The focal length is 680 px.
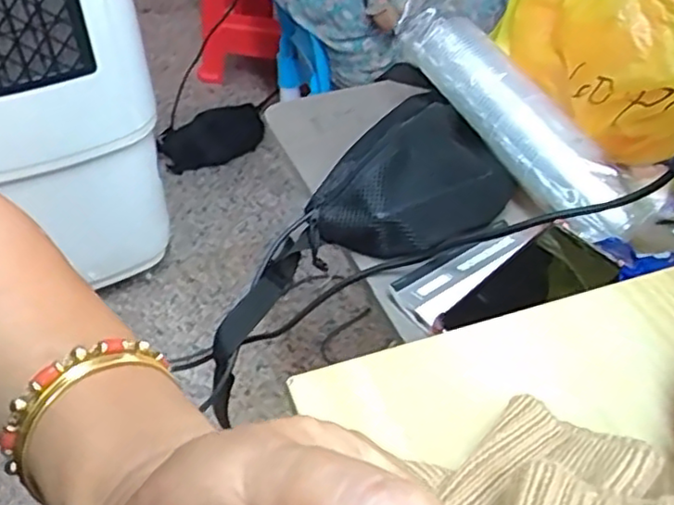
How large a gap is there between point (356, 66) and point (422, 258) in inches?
31.72

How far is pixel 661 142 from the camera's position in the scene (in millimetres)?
587

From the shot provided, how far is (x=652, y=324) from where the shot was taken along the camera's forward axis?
31.2 centimetres

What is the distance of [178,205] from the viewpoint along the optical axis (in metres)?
1.462

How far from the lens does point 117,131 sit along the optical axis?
3.396ft

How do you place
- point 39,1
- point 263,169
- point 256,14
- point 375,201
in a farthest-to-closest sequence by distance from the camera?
point 256,14 > point 263,169 > point 39,1 > point 375,201

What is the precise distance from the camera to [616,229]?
571 millimetres

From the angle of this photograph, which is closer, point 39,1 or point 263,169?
point 39,1

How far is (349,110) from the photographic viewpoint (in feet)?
2.519

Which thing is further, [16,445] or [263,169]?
[263,169]

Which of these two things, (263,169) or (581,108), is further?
(263,169)

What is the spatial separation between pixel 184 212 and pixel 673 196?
3.447 ft

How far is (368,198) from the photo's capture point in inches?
22.49

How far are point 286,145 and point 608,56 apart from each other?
327 mm

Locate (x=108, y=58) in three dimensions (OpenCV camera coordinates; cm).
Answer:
(-32.1, -27.2, 96.1)

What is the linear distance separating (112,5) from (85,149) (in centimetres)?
21.9

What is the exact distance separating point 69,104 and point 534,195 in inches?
27.22

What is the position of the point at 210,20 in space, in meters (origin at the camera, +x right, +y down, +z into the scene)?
(-0.315, -0.580, 1.709)

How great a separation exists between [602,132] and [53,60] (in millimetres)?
715

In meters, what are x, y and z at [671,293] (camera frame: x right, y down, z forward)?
(0.160, 0.020, 0.327)

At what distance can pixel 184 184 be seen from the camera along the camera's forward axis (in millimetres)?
1512

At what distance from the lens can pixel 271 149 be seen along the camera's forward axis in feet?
5.322

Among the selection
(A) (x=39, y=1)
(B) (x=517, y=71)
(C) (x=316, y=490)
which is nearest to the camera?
(C) (x=316, y=490)
